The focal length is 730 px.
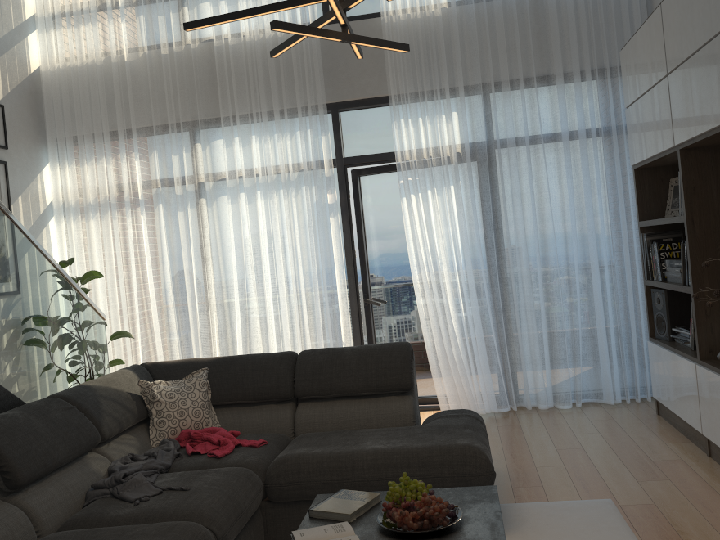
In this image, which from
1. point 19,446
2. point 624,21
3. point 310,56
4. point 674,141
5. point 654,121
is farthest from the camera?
point 310,56

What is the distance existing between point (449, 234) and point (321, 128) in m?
1.27

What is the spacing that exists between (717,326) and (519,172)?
6.48 ft

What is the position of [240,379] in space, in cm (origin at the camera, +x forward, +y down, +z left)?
(400, 60, 66)

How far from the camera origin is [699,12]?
3.38 m

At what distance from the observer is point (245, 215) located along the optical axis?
18.9 ft

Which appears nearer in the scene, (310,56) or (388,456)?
(388,456)

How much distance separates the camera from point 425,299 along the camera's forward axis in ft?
17.5

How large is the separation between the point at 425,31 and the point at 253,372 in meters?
2.95

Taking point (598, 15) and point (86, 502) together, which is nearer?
point (86, 502)

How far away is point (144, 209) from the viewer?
5708 mm

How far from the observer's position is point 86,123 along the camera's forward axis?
5751 mm

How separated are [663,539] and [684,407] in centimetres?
146

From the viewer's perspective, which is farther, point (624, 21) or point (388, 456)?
point (624, 21)

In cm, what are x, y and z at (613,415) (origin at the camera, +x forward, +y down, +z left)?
(506, 100, -175)

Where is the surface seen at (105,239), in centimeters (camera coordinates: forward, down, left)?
(575, -24, 202)

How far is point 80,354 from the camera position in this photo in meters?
3.97

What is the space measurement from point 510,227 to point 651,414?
5.36 feet

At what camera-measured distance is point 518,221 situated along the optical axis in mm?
5340

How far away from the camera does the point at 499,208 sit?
5.42m

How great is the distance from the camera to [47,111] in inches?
228

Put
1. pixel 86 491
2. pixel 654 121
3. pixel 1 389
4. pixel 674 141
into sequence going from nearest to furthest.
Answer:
1. pixel 86 491
2. pixel 1 389
3. pixel 674 141
4. pixel 654 121

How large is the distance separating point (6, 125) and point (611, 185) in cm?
455
